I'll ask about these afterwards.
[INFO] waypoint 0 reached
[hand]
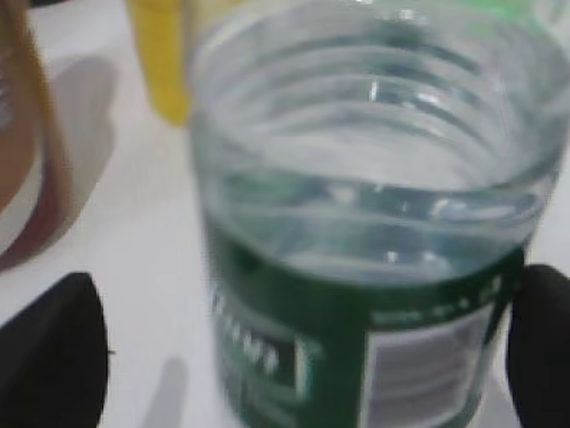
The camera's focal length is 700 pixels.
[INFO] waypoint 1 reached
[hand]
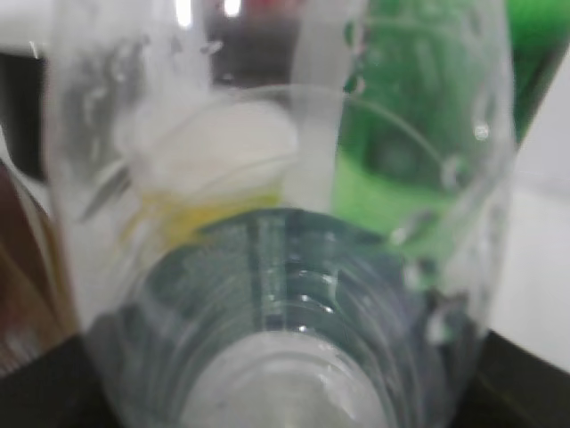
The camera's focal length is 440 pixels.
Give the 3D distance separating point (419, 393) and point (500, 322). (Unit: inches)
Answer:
The segment joining point (419, 393) and point (500, 322) has a length of 5.1 inches.
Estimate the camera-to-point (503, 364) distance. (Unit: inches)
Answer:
The depth of point (503, 364) is 2.7 inches.
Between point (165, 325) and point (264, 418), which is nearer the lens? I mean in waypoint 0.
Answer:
Measured from the camera, the closer of point (264, 418) and point (165, 325) is point (264, 418).
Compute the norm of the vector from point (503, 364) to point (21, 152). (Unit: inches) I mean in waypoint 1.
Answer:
distance from point (503, 364) to point (21, 152) is roughly 9.2 inches
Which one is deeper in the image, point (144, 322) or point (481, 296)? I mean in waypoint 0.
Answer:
Of point (481, 296) and point (144, 322), the more distant from the viewpoint is point (144, 322).
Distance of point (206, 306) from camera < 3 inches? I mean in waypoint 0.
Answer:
No
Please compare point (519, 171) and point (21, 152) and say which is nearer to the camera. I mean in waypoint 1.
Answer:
Out of point (519, 171) and point (21, 152), closest to the camera is point (21, 152).
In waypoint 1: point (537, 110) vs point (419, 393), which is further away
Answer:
Of point (537, 110) and point (419, 393), the more remote from the camera is point (537, 110).
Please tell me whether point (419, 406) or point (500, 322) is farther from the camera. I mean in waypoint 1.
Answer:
Ranking point (419, 406) and point (500, 322) by depth, the farther comes out as point (500, 322).
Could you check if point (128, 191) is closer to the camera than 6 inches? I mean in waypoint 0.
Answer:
No
